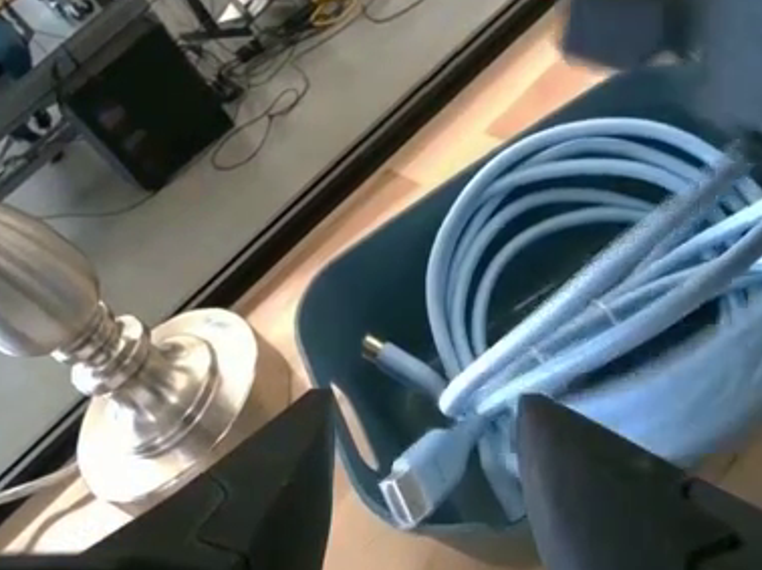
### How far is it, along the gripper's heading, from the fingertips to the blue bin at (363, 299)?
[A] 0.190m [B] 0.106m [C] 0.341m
[A] 0.190m

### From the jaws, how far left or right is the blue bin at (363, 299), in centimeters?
1.2cm to the left.

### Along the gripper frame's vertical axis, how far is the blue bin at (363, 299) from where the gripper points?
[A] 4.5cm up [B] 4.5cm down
[B] 4.5cm down

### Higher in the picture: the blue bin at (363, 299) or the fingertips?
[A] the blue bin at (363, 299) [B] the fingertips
[A] the blue bin at (363, 299)

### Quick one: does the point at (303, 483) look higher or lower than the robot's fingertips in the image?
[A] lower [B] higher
[A] lower

